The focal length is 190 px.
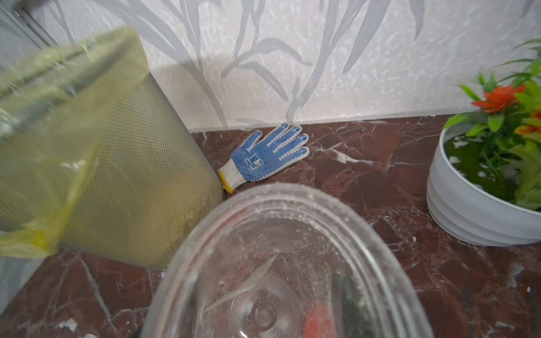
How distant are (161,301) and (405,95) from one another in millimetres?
497

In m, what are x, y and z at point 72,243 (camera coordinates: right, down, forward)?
(-0.206, 0.074, 0.204)

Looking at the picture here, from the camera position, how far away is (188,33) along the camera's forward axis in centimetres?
41.0

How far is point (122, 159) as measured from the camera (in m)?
0.199

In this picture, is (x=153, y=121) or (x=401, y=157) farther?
(x=401, y=157)

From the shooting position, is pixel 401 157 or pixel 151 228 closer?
pixel 151 228

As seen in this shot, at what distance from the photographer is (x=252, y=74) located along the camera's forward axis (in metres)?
0.444

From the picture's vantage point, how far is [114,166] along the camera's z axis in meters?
0.194

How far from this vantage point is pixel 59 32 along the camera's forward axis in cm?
48.3

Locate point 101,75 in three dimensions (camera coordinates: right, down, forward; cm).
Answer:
(-14.0, -7.6, 16.3)

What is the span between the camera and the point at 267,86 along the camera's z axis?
0.456 m

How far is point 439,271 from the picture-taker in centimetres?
23.6

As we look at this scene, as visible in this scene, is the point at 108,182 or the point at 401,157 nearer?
the point at 108,182

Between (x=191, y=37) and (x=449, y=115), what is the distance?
54.1cm

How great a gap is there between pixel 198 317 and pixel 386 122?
0.440m

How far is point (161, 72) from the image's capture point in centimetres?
50.3

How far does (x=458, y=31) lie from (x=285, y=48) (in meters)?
0.279

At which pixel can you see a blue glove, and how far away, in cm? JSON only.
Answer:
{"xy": [263, 154], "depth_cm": 43.8}
